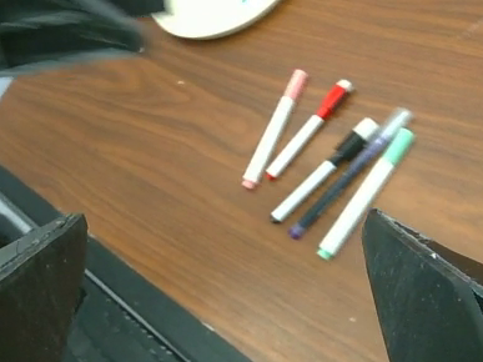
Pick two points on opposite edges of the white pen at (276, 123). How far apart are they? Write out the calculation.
Actual size ≈ 12.4 cm
Opposite edges: (246, 188), (302, 70)
Apparent size = √((302 - 246)² + (188 - 70)²) = 131 px
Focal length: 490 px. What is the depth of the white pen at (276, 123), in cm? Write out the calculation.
Depth = focal length · actual size / apparent size = 490 · 12.4 / 131 = 46.4 cm
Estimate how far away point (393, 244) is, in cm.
12.2
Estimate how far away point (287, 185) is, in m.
0.44
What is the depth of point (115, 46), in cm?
25.4
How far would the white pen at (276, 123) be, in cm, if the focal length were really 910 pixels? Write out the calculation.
Depth = focal length · actual size / apparent size = 910 · 12.4 / 131 = 86.1 cm
